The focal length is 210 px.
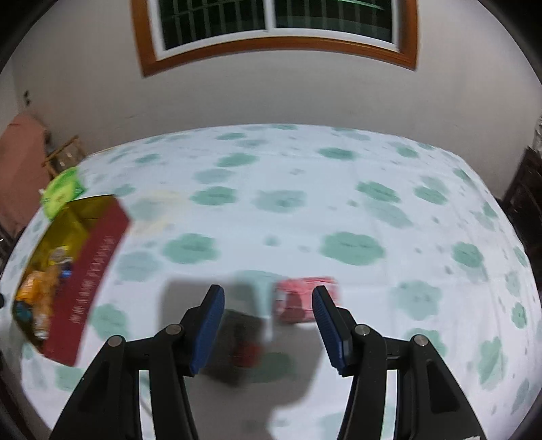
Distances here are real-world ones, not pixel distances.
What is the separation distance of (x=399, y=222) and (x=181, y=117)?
49.35 inches

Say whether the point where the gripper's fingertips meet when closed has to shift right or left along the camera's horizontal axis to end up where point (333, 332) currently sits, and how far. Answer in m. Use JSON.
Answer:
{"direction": "right", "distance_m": 0.026}

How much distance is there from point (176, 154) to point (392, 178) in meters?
0.415

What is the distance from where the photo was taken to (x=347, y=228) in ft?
0.741

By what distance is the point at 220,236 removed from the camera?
0.753ft

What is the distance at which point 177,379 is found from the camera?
48 mm

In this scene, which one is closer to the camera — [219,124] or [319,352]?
[319,352]

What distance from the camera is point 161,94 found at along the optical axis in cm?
91.0

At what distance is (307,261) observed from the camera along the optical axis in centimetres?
20.2

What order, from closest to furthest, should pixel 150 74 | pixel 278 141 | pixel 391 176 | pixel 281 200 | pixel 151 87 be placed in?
pixel 281 200 → pixel 391 176 → pixel 278 141 → pixel 150 74 → pixel 151 87

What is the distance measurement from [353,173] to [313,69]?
2.844 ft

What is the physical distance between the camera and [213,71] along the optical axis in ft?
2.689

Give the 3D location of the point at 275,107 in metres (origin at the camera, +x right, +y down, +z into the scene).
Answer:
(0.043, -0.671, 0.953)

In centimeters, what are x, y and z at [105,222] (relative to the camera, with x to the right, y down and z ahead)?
(-20.3, -1.5, 20.4)

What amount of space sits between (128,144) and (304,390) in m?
0.727

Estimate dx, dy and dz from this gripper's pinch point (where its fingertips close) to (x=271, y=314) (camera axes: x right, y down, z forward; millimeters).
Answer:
(2, 33, 40)

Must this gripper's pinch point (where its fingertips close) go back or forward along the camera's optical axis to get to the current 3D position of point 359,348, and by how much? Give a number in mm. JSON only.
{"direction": "back", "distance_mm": 64}

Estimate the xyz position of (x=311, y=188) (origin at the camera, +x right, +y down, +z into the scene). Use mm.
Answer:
(61, -63, 277)

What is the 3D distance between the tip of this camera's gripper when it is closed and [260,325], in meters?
0.053

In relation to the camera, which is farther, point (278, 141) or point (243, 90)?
point (243, 90)

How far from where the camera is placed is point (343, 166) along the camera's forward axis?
1.023 feet

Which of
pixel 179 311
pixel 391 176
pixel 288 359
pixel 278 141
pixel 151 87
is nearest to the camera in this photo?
pixel 288 359

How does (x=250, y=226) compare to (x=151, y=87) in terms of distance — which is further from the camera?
(x=151, y=87)

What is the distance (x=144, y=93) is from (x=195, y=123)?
428mm

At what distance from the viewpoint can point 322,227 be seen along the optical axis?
0.229m

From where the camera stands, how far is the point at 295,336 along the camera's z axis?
0.509ft

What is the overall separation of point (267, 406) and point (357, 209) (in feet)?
0.776
